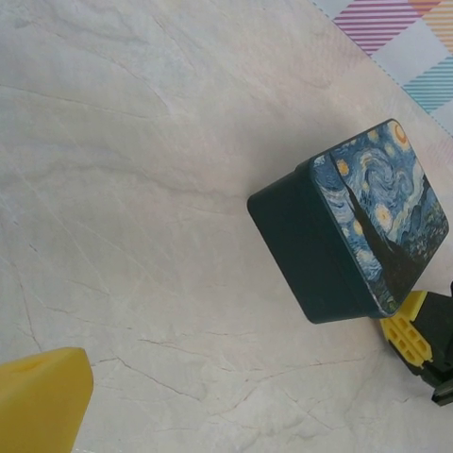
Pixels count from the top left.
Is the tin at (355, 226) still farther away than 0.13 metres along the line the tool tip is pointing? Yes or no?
Yes
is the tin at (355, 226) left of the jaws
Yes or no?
No
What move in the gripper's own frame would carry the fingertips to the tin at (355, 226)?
Right: 0.058 metres, down: 0.045 metres and forward: 0.173 metres
